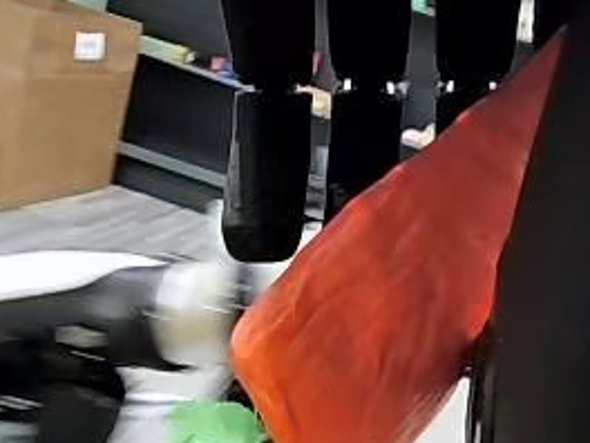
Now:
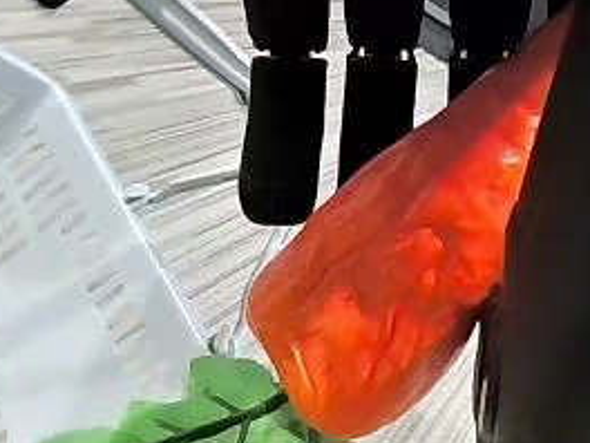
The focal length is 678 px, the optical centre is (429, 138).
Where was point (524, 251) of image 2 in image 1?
on the gripper
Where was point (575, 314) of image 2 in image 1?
on the gripper
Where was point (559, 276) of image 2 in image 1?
on the gripper
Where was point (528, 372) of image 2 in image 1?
on the gripper
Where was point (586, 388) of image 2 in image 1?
on the gripper
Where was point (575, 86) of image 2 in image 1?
on the gripper
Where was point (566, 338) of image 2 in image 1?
on the gripper
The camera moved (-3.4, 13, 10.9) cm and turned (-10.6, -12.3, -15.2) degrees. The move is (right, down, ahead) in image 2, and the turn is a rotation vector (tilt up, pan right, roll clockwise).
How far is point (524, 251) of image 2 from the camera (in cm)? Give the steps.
Same point in image 1: it moves with the camera, so can't triangulate
Estimated depth ≈ 8.2 cm
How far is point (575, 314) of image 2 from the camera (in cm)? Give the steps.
Same point in image 1: it moves with the camera, so can't triangulate
Estimated depth ≈ 7.6 cm
